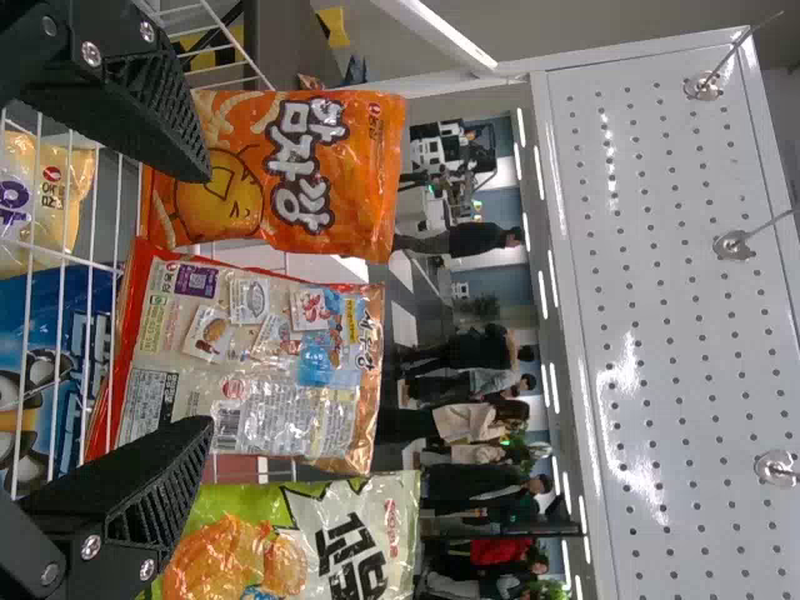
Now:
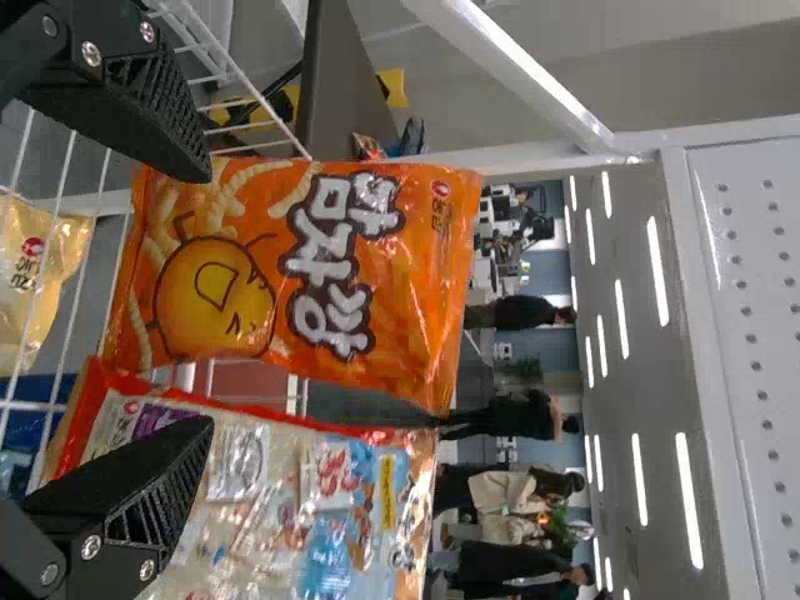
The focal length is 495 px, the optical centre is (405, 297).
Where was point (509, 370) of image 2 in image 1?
[467, 309]
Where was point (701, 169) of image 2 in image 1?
[556, 86]
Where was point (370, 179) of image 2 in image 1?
[322, 102]
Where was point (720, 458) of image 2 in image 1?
[564, 276]
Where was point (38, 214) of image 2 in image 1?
[52, 148]
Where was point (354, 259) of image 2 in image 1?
[316, 159]
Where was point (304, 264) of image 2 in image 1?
[281, 165]
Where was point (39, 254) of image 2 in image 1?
[58, 179]
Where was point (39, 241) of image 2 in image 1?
[56, 170]
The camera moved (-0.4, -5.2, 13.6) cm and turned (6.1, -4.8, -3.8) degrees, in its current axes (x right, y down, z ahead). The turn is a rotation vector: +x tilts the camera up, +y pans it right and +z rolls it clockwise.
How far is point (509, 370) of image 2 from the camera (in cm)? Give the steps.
Match in image 1: (467, 309)
Lens distortion: small
With the camera's turn undone = (467, 309) rotated by (-6.1, 4.8, 3.8) degrees = (508, 368)
Parallax in y = 368 - 370 = -2 px, too small to triangulate
Estimated depth ≈ 640.3 cm
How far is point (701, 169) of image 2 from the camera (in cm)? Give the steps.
Match in image 1: (556, 86)
Lens distortion: small
With the camera's turn undone = (556, 86) rotated by (-6.1, 4.8, 3.8) degrees = (608, 152)
Parallax in x = 608 - 701 = -93 px
Pixels from centre = 608 - 405 = 203 px
Depth = (focal length * move right - pixels from centre * move ahead) / parallax = (495 * (-0.4) - 203 * 13.6) / (-93) = (-198 - 2760.8) / (-93) = -2958.8 / (-93) = 31.8 cm
